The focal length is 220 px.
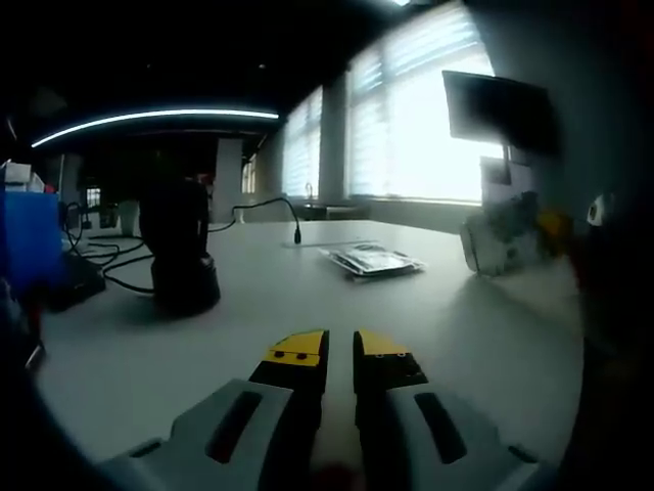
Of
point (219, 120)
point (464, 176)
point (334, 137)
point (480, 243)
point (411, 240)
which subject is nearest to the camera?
point (480, 243)

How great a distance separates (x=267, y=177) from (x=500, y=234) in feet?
17.157

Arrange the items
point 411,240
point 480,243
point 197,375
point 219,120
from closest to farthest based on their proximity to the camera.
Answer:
point 197,375, point 480,243, point 411,240, point 219,120

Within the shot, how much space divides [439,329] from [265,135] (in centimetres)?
570.7

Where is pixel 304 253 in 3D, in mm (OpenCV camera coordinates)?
(-62, 34, 480)

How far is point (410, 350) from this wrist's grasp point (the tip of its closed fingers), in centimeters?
8.9

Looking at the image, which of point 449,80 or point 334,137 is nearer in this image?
point 449,80

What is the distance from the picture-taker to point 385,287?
11.63 inches

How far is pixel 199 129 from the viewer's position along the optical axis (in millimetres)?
3617

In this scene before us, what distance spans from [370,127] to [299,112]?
2120mm

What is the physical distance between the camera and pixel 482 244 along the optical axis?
29.0cm

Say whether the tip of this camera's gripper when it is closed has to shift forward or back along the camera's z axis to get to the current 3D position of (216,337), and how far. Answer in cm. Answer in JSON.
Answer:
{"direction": "forward", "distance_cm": 3.2}

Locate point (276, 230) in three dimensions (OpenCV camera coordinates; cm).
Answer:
(-20.4, -2.6, 77.7)

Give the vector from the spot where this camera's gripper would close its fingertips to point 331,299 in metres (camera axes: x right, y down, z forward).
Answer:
(0.002, 0.024, 0.132)

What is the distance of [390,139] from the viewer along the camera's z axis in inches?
71.28

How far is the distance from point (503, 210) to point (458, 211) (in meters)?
1.181

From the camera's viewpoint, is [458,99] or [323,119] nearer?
[458,99]

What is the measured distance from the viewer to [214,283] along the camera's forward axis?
0.215 metres

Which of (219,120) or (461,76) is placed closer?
(461,76)

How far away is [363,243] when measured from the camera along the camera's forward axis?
612 millimetres

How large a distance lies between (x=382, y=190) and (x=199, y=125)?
4216 millimetres

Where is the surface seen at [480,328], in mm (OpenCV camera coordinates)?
(156, 96, 173)

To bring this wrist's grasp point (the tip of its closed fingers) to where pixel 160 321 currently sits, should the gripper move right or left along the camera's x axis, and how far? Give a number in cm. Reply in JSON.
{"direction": "left", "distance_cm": 17.0}

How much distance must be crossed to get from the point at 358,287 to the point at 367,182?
196.1cm

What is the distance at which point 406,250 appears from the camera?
54.5 centimetres

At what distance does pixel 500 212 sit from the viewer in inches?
10.16

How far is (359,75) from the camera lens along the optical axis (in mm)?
2083
